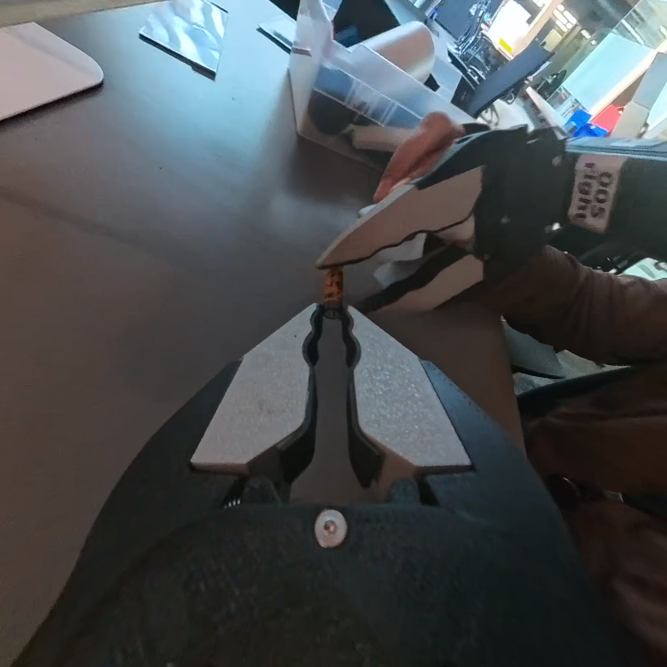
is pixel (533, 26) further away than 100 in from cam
yep
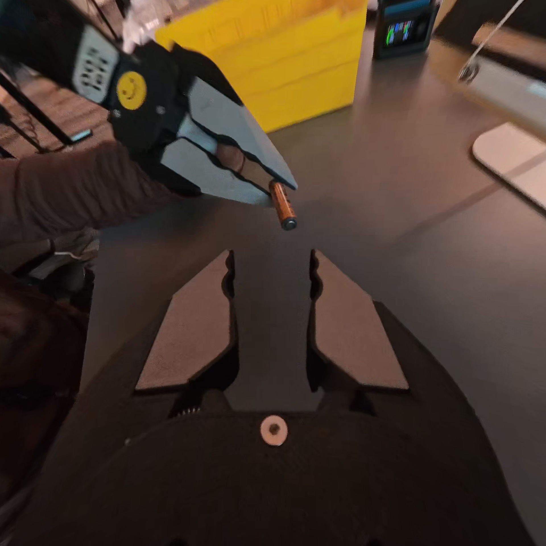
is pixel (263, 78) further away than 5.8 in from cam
yep
